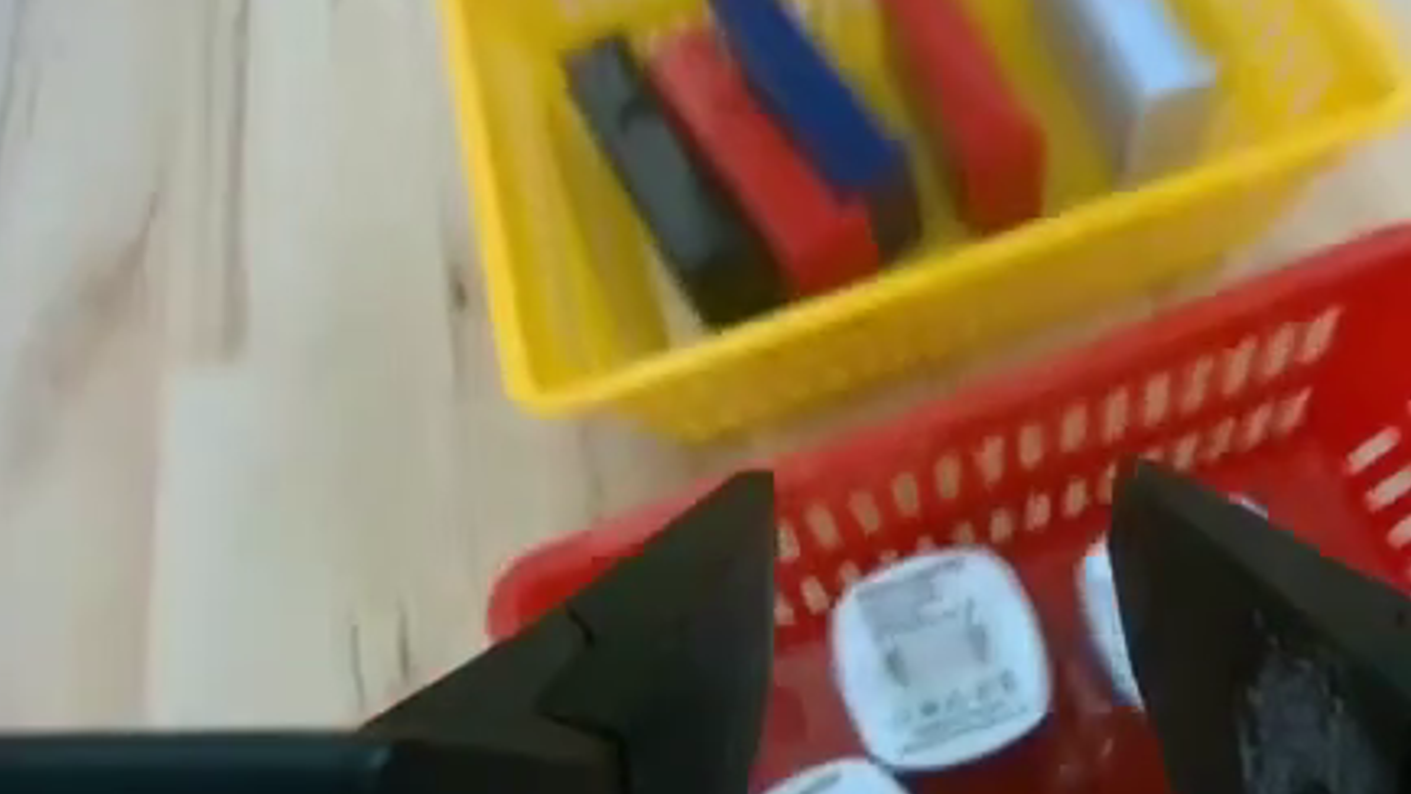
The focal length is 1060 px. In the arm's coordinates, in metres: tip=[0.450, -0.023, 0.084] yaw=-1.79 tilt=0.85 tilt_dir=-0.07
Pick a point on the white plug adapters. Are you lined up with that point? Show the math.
White plug adapters: pixel (924, 655)
Spot straight below the gripper: (992, 621)
Offset right in the image ≈ -0.010 m
Offset up in the image ≈ -0.004 m
Image right, in the arm's axes = (cos(yaw), sin(yaw)) = (cos(-1.79), sin(-1.79)) = (-0.217, -0.976)
Image up, in the arm's axes = (-sin(yaw), cos(yaw)) = (0.976, -0.217)
Move = offset right × image right + offset up × image up = -0.010 × (-0.217, -0.976) + (-0.004) × (0.976, -0.217) = (-0.002, 0.011) m
Target = tip + move = (0.450, -0.023) + (-0.002, 0.011) = (0.448, -0.012) m
Distance to move = √((-0.002)² + 0.011²) = 0.011 m
Lined up (within 0.02 m)? 0.011 < 0.02, so yes
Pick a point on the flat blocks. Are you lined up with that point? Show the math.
Flat blocks: pixel (811, 82)
Spot straight below the gripper: (992, 621)
Offset right in the image ≈ -0.029 m
Offset up in the image ≈ 0.106 m
Image right, in the arm's axes = (cos(yaw), sin(yaw)) = (cos(-1.79), sin(-1.79)) = (-0.217, -0.976)
Image up, in the arm's axes = (-sin(yaw), cos(yaw)) = (0.976, -0.217)
Move = offset right × image right + offset up × image up = -0.029 × (-0.217, -0.976) + 0.106 × (0.976, -0.217) = (0.110, 0.005) m
Target = tip + move = (0.450, -0.023) + (0.110, 0.005) = (0.560, -0.018) m
Distance to move = √(0.110² + 0.005²) = 0.110 m
Lined up (within 0.02 m)? 0.110 ≥ 0.02, so no
